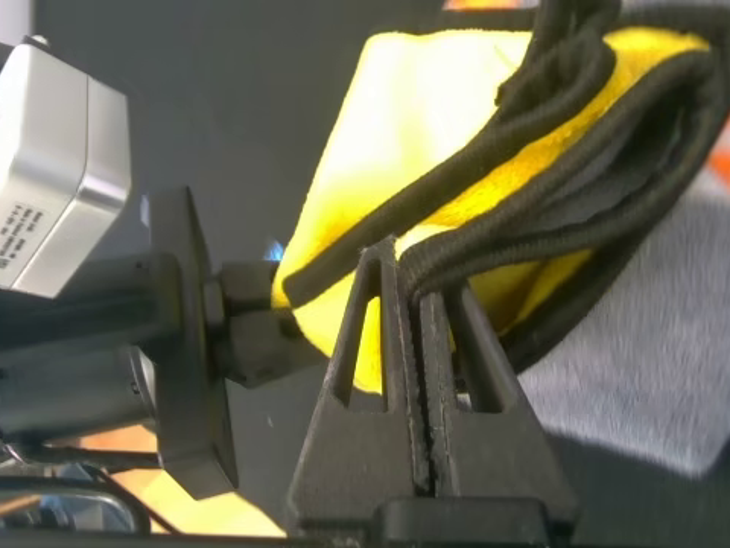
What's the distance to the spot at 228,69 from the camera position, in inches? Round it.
Around 17in
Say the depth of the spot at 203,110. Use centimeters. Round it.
Around 44cm
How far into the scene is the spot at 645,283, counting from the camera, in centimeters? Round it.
Around 22cm
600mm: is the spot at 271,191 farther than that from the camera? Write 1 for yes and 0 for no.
0
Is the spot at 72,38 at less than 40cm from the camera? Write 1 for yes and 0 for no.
0
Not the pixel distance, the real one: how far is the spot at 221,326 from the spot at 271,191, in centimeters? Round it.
Around 22cm
